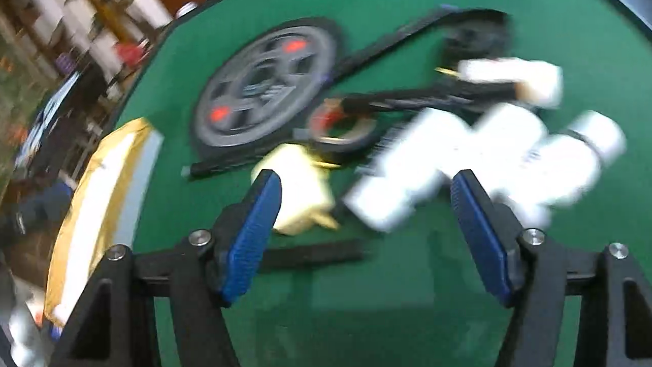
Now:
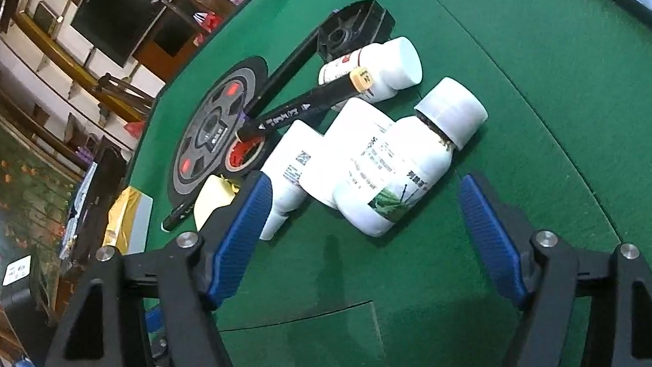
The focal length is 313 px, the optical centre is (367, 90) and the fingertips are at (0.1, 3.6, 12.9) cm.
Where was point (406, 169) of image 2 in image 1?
[574, 181]
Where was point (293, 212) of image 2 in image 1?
[423, 206]
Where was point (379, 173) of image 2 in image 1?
[545, 179]
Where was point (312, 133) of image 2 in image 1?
[461, 127]
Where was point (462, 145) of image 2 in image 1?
[607, 168]
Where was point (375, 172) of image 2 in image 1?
[541, 177]
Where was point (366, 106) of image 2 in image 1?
[528, 116]
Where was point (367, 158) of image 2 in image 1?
[529, 163]
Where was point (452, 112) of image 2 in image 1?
[606, 141]
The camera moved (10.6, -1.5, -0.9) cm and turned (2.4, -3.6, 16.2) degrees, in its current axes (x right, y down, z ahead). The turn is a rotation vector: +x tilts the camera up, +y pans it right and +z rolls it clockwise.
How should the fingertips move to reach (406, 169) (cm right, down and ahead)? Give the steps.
In image 1: (574, 181)
Lens distortion: too large to triangulate
Depth ≈ 12.9 cm
Right of the camera ≈ 1.7 cm
Down from the camera ≈ 3.4 cm
Offset = (right, down, depth) - fingertips = (1.7, 3.4, 12.9) - (0.1, 3.6, 12.9) = (1.6, -0.2, 0.0) cm
Would closing now pinch that exact spot? yes
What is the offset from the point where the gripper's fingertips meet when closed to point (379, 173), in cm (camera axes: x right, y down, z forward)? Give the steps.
In image 1: (545, 179)
Lens distortion: too large to triangulate
Depth ≈ 13.1 cm
Right of the camera = (x - centre x) * depth / focal length = (379 - 367) * 13.1 / 313 = 0.5 cm
Down from the camera = (y - centre y) * depth / focal length = (173 - 90) * 13.1 / 313 = 3.5 cm
Offset = (right, down, depth) - fingertips = (0.5, 3.5, 13.1) - (0.1, 3.6, 12.9) = (0.4, -0.1, 0.2) cm
Would closing now pinch that exact spot? yes
